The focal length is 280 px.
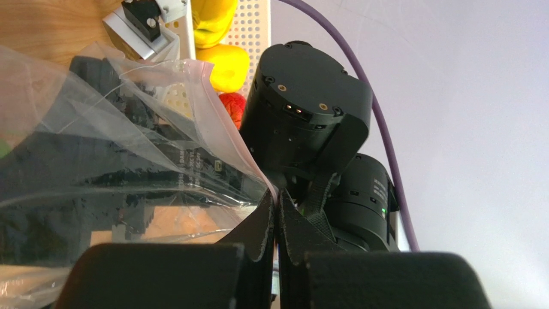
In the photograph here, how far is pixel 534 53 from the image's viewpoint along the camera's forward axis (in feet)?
1.570

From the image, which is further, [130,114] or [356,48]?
[356,48]

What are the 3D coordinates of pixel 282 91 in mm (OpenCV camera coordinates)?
(2, -31, 132)

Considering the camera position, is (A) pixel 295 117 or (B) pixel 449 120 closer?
(A) pixel 295 117

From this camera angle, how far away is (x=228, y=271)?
0.032 meters

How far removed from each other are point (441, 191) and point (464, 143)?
0.123m

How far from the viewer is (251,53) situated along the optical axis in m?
0.481

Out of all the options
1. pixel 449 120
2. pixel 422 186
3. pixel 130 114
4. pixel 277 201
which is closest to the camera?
pixel 277 201

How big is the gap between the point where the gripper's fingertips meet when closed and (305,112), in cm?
4.6

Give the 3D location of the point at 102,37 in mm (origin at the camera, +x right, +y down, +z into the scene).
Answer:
(-175, -119, 274)

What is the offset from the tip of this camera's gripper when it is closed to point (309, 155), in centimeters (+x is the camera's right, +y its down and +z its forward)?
(1.9, -2.0, 1.3)

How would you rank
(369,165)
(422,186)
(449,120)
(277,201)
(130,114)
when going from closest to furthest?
(277,201) < (130,114) < (369,165) < (449,120) < (422,186)

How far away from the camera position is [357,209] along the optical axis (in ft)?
0.614

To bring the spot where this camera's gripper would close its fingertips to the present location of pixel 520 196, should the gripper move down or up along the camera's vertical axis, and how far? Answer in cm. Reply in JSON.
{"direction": "down", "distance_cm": 6.5}

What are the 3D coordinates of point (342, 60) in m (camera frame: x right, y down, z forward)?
(0.134, -0.201, 0.579)

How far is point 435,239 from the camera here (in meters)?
0.701

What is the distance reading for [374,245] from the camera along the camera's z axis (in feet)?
0.620

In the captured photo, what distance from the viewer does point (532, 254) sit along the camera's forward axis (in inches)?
25.48

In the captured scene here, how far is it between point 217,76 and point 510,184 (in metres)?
0.637

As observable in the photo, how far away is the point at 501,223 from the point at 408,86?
391 mm

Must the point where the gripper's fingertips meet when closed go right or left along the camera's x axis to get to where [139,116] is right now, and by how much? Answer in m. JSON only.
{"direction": "left", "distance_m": 0.076}

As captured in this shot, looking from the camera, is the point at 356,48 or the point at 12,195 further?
the point at 356,48

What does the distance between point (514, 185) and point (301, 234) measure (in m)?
0.705

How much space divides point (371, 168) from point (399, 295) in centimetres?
19.2

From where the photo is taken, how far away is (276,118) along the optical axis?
0.141 meters

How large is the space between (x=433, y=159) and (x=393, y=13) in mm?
316

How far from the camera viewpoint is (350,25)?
0.545m
